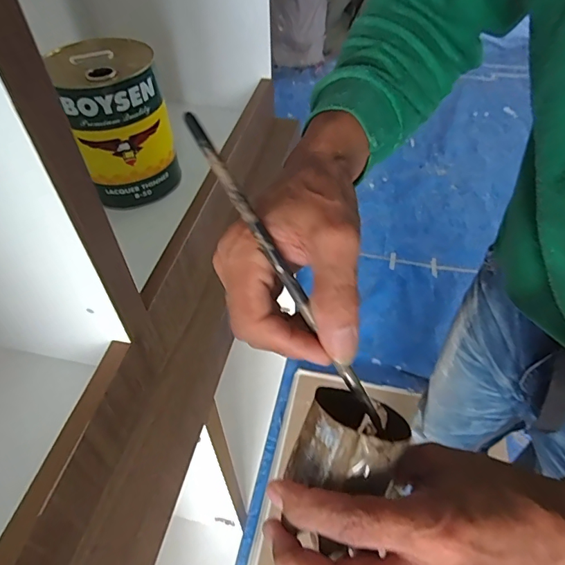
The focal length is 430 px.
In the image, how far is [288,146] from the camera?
0.856 m

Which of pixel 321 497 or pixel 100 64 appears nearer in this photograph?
pixel 321 497

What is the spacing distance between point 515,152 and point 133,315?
7.323ft

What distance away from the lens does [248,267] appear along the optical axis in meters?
0.227

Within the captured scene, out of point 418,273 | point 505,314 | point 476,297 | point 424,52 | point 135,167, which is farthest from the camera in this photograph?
point 418,273

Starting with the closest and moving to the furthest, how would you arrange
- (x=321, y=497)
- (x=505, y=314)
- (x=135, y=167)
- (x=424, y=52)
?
(x=321, y=497)
(x=424, y=52)
(x=505, y=314)
(x=135, y=167)

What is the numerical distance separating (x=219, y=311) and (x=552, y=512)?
0.454 meters

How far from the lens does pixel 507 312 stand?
530 millimetres

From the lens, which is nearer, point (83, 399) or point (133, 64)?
point (83, 399)

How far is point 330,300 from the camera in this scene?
0.225 meters

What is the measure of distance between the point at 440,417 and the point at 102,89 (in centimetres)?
72.2

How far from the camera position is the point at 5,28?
240 mm

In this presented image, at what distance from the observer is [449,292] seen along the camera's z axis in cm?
162.6

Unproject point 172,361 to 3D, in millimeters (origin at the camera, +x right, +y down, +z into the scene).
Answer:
(-141, 100, 555)

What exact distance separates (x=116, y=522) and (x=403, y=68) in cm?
48.9

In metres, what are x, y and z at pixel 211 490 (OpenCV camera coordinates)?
(-0.171, 0.498, 1.053)

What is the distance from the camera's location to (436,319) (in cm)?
157.8

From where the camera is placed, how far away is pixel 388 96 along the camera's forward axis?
0.311m

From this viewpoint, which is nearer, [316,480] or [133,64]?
[316,480]

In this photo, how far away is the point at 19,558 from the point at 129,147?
19.86 inches

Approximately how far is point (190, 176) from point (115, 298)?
606 mm

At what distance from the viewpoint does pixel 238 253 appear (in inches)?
8.97

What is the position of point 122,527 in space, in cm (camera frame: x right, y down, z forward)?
(-15.9, 24.4, 43.9)
